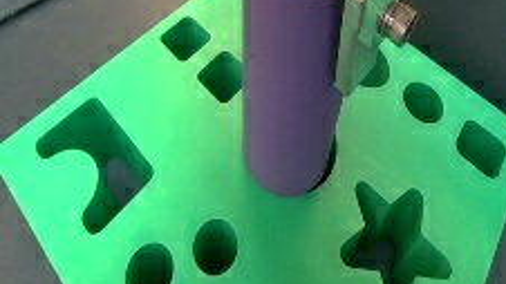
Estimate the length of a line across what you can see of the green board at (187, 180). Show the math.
Real size ≈ 25.3 cm
Edge pixels: (26, 127), (484, 280)
Apparent size = √((484 − 26)² + (280 − 127)²) = 483 px
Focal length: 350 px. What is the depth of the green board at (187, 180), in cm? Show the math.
Depth = focal length × real size ÷ apparent size = 350 × 25.3 ÷ 483 = 18.3 cm
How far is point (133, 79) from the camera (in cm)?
22.0
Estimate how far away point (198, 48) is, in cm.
26.3
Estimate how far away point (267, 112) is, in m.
0.149
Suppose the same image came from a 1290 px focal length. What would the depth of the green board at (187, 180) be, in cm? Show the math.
Depth = focal length × real size ÷ apparent size = 1290 × 25.3 ÷ 483 = 67.6 cm
